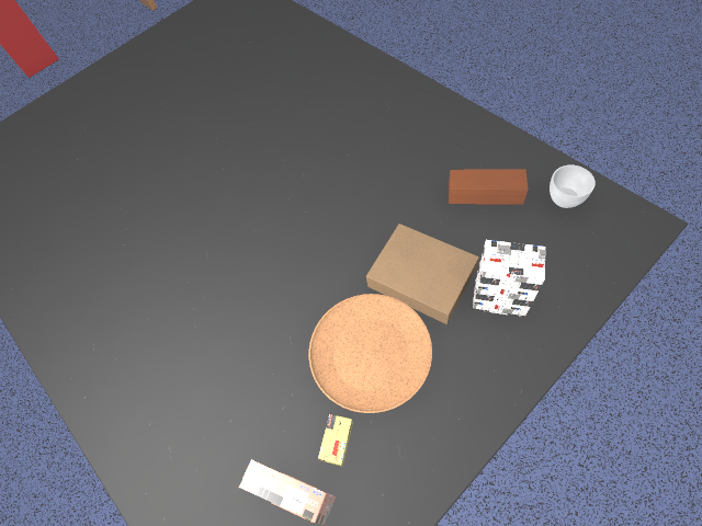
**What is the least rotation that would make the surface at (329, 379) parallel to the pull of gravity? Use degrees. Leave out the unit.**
67

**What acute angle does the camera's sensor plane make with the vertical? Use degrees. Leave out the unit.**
60

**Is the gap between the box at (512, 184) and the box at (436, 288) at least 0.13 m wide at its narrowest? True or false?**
false

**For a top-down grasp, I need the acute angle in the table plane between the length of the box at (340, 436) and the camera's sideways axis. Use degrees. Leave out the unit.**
76

